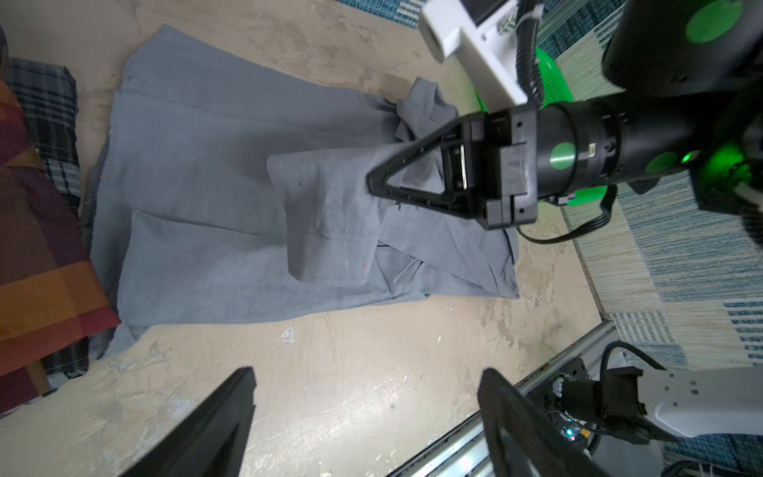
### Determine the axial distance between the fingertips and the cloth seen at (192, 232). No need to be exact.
19cm forward.

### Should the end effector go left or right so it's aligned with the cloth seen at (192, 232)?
Hmm, left.

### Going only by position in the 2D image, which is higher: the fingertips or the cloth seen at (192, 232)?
The cloth seen at (192, 232) is higher in the 2D image.

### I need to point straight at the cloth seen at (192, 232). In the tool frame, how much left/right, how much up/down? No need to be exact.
The gripper should go 18cm left and 4cm down.

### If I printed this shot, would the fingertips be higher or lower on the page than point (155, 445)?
The fingertips are higher in the shot.

